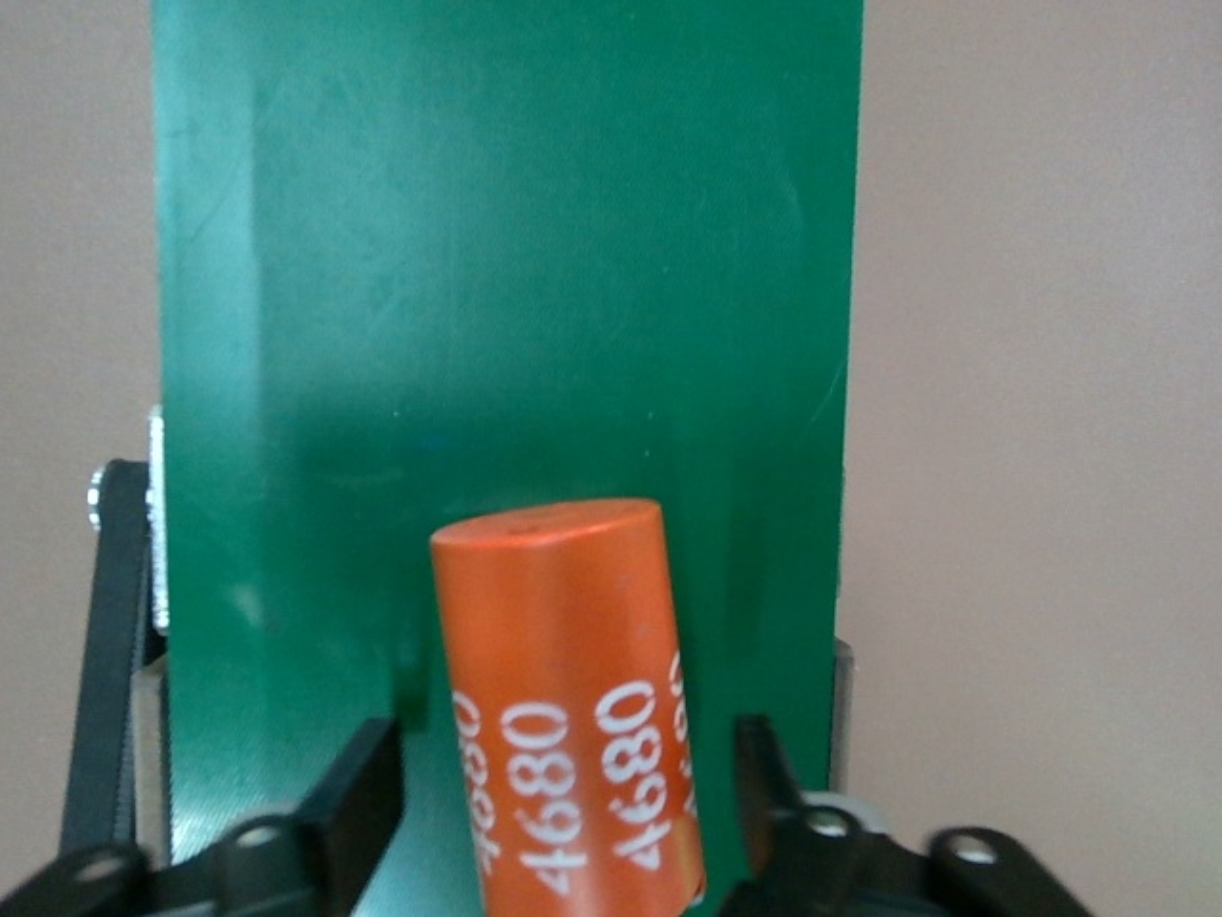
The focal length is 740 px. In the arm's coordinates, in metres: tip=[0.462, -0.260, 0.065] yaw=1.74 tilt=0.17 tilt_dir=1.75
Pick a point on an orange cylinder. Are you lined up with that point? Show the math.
Orange cylinder: at (554, 593)
Spot straight below the gripper: (570, 746)
Offset right in the picture: about -0.005 m
Offset up in the picture: about 0.043 m
Picture right, in the arm's axes = (cos(yaw), sin(yaw)) = (cos(1.74), sin(1.74)) = (-0.168, 0.986)
Picture up, in the arm's axes = (-sin(yaw), cos(yaw)) = (-0.986, -0.168)
Move = offset right * picture right + offset up * picture up = -0.005 * (-0.168, 0.986) + 0.043 * (-0.986, -0.168) = (-0.042, -0.012) m
Goal = tip + move = (0.462, -0.260) + (-0.042, -0.012) = (0.420, -0.272) m
Length of the move = sqrt((-0.042)^2 + (-0.012)^2) = 0.044 m
Lined up (within 0.02 m)? 0.044 >= 0.02, so no
